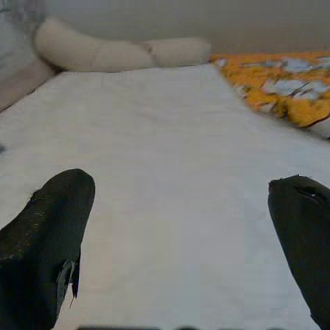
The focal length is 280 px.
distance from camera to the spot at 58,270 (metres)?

0.070 m.

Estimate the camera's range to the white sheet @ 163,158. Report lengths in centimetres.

58.1 cm.

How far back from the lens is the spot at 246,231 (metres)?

0.405 m.

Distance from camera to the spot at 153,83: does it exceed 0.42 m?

Yep.

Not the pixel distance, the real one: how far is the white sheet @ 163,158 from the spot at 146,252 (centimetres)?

24.1 cm.

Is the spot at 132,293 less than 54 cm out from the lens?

Yep.

